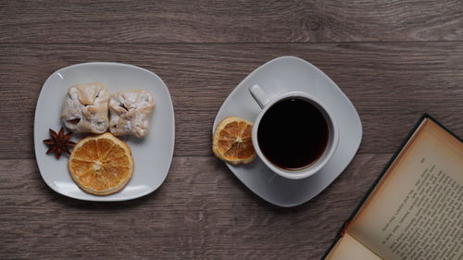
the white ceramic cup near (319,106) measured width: 80 mm
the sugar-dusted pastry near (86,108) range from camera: 649 mm
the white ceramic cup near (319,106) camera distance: 626 mm
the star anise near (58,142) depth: 663 mm
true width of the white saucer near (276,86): 154 mm
